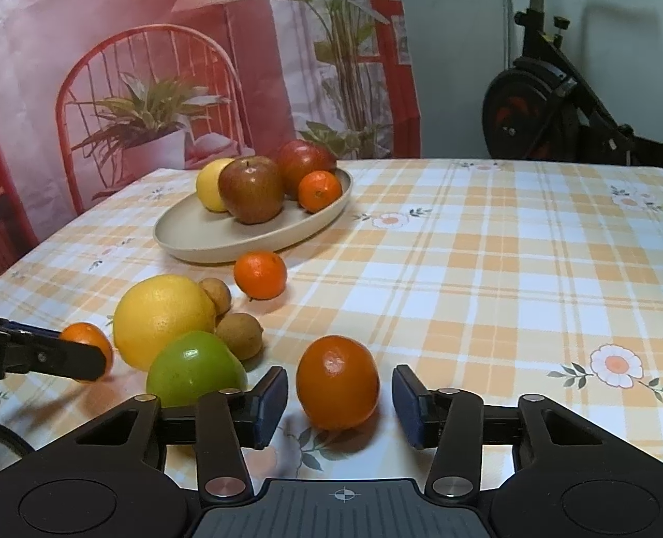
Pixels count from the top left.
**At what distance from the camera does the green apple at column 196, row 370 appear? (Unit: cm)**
13.7 cm or so.

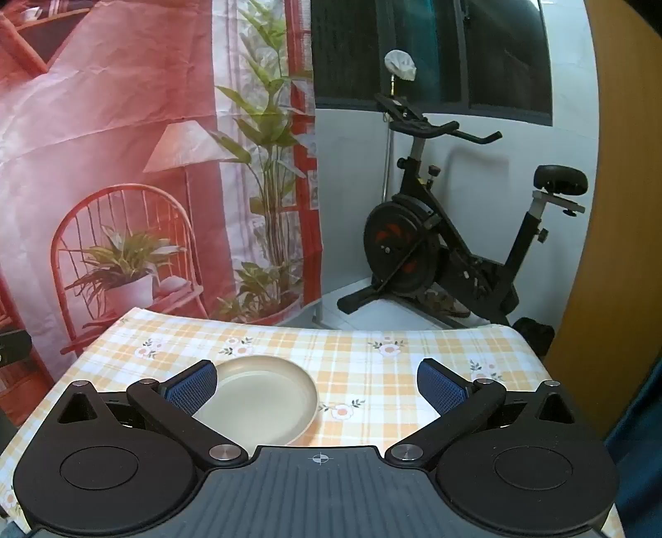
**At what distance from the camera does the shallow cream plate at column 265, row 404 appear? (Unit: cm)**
43.5 cm or so.

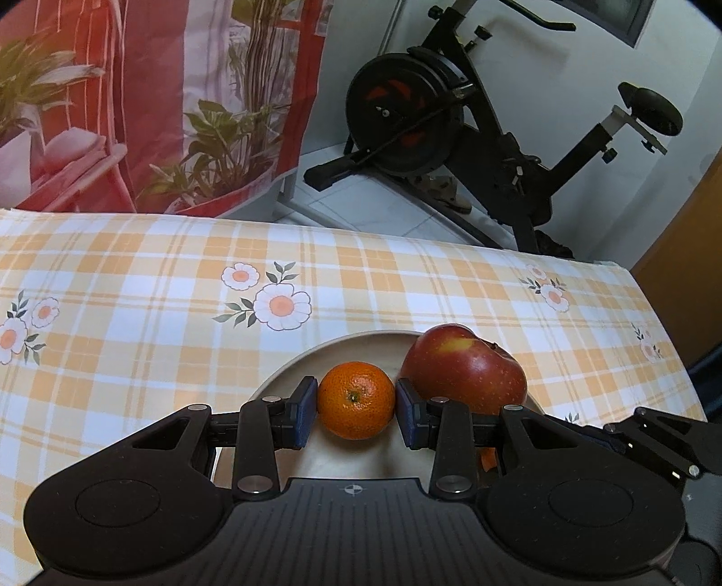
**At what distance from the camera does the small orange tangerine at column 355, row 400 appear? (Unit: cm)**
14.6 cm or so.

